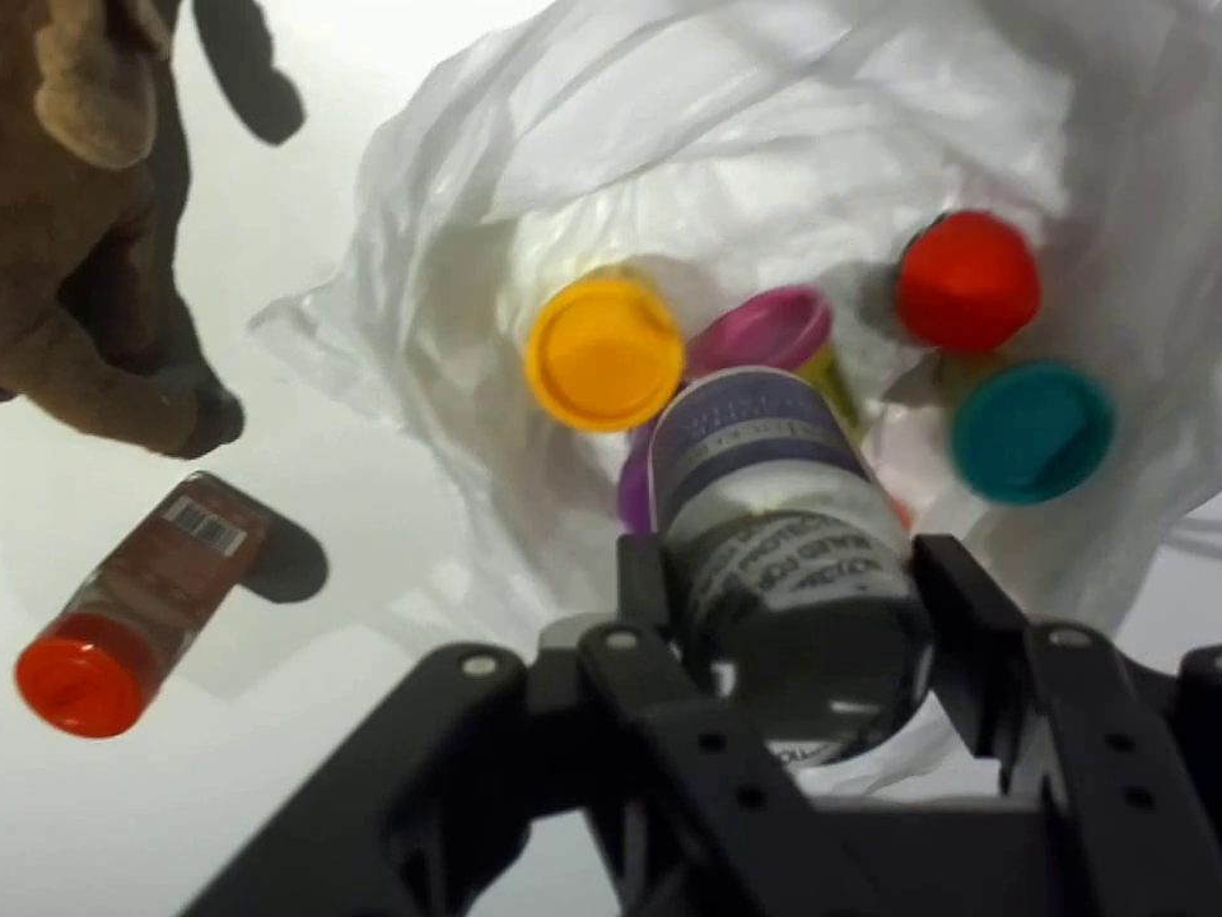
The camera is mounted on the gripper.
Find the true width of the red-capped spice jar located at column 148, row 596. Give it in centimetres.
About 4.3 centimetres, judging by the image.
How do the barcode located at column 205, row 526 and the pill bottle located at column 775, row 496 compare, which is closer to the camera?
The closer one is the pill bottle.
